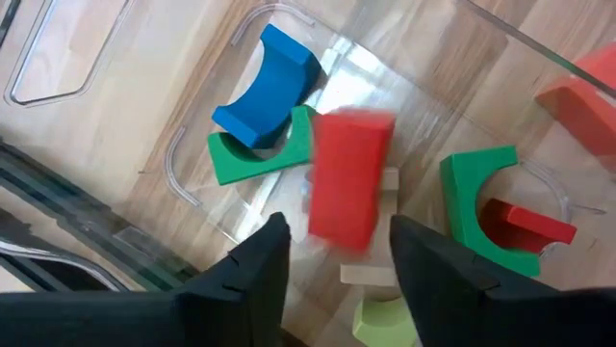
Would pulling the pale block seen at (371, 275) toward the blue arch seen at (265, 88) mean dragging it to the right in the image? no
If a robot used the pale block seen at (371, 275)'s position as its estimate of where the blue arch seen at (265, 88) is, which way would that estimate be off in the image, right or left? right
